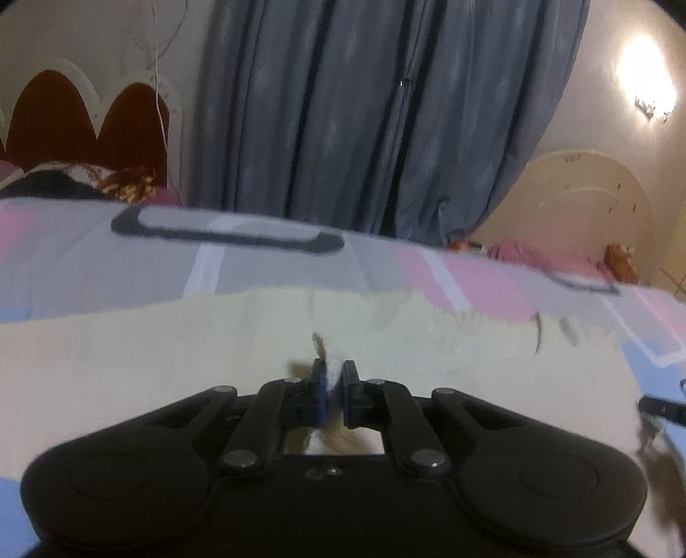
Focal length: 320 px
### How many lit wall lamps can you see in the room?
One

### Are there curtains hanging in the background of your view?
Yes, there are

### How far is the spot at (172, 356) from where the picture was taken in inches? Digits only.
6.9

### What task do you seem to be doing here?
Handling or folding cream cloth

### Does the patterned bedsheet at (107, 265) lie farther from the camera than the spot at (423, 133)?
nope

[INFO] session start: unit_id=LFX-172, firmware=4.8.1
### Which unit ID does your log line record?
The log line records the unit ID LFX-172.

